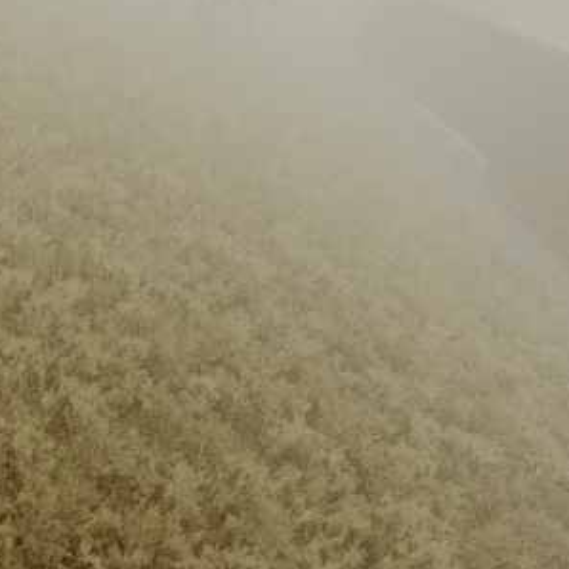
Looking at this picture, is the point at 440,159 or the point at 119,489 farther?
the point at 440,159

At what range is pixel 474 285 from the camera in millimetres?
14679

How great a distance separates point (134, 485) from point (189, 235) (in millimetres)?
4893

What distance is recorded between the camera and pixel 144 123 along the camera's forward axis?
13950 mm

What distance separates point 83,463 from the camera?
6152mm

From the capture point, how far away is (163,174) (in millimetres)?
11265

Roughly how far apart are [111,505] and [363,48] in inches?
1181

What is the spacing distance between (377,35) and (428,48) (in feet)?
18.2

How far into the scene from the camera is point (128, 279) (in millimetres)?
9121

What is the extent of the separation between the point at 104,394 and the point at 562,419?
26.2 feet

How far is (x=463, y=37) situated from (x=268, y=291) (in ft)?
60.3

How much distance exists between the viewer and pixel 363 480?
27.5 feet

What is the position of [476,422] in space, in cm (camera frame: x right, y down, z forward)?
(271, 192, 1029)

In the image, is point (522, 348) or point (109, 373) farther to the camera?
point (522, 348)

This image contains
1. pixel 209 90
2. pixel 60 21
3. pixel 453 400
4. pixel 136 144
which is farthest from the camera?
pixel 209 90

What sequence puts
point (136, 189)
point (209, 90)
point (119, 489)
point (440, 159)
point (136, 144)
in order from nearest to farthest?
1. point (119, 489)
2. point (136, 189)
3. point (136, 144)
4. point (209, 90)
5. point (440, 159)

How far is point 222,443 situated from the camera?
23.9 ft

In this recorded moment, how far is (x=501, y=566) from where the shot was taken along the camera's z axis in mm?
8267

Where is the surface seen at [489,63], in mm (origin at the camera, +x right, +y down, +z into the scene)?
(7162, -7940, 22342)

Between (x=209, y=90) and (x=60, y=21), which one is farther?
(x=209, y=90)

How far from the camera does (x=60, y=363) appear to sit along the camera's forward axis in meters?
6.49

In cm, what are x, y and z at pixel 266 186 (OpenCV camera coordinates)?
(-46, -235, 1437)

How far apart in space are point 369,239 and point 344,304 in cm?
430
